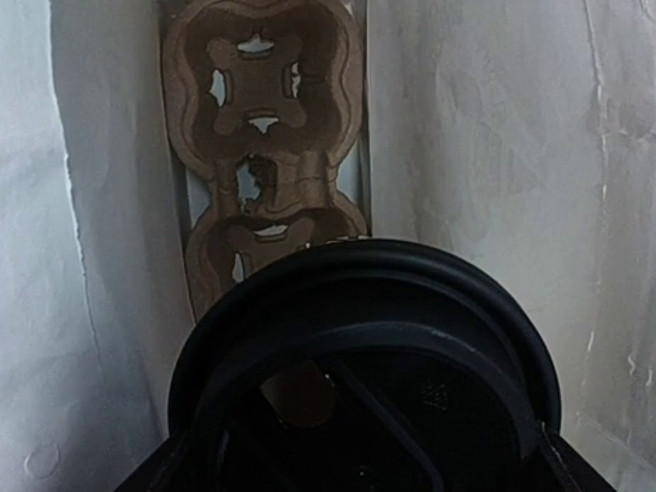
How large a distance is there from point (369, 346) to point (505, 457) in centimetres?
3.6

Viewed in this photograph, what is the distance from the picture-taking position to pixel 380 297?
86mm

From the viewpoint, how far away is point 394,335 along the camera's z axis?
0.08 metres

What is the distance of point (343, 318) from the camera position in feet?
0.26

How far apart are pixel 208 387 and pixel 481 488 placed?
5.5 cm

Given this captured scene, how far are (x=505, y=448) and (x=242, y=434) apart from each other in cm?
4.9

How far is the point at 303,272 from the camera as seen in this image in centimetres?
9.2

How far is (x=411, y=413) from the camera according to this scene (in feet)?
0.27

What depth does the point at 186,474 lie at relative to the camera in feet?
0.28

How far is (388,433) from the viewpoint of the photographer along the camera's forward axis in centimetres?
8.4

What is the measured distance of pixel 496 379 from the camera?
7.9 cm

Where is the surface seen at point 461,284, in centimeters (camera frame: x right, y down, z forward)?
(2.5, 0.7, 9.0)

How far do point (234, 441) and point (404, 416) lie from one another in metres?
0.03

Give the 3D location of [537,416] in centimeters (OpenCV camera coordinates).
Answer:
(4.2, 3.6, 8.9)

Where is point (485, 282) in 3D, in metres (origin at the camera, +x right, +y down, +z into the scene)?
(0.030, 0.007, 0.090)

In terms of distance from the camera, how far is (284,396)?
0.284ft

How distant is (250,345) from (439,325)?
33 millimetres
